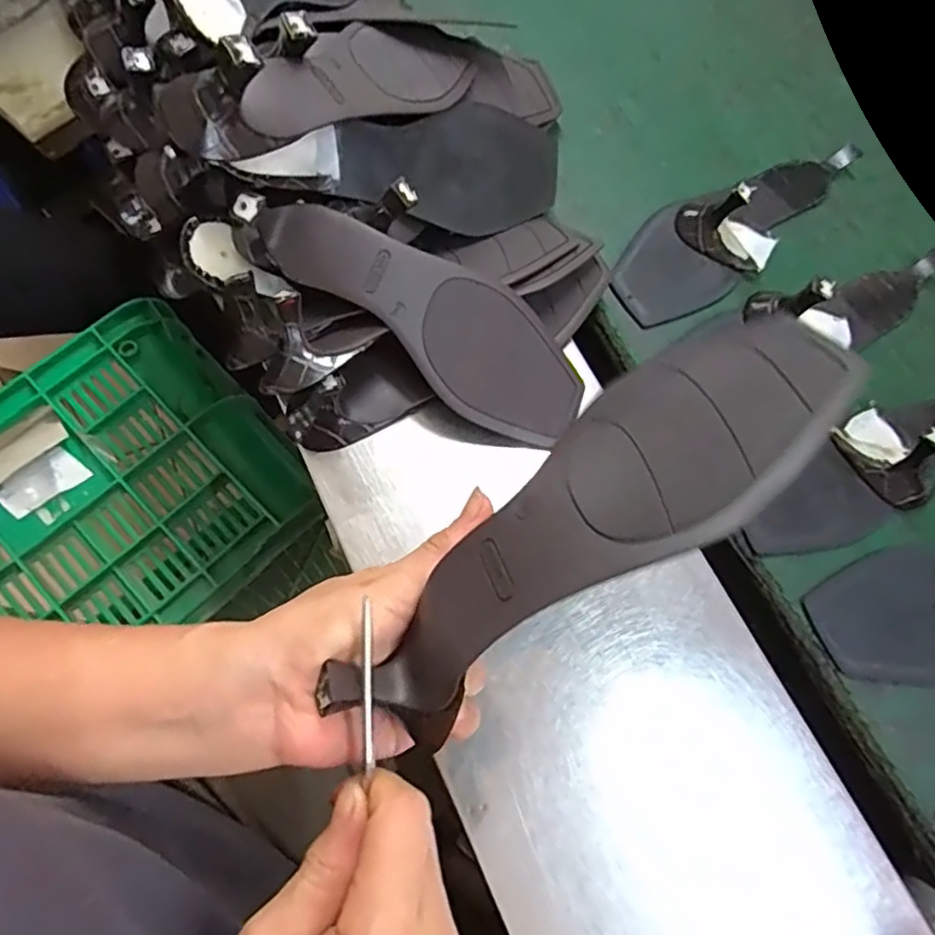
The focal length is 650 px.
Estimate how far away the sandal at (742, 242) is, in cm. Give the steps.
Opposite edges: (619, 303), (851, 145)
Physical size: about 21.2 cm
Size in the image = sqrt((851 - 619)^2 + (303 - 145)^2) = 281 px
Distance from the camera = focal length * physical size / size in the image = 650 * 21.2 / 281 = 49.0 cm
